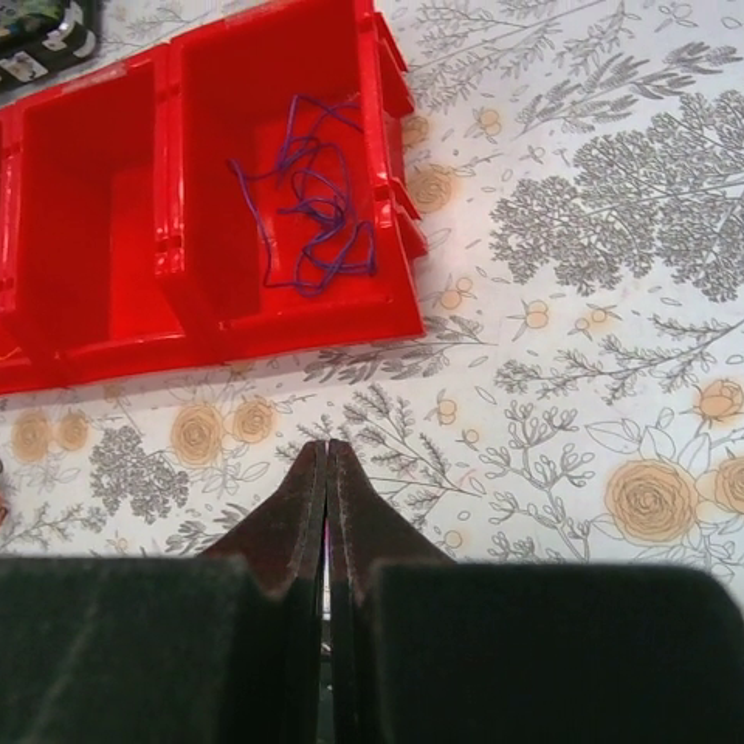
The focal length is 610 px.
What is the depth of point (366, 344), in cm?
35.3
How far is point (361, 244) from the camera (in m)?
0.359
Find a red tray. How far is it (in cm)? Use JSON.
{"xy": [104, 228], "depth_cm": 43.3}
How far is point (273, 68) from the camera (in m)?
0.352
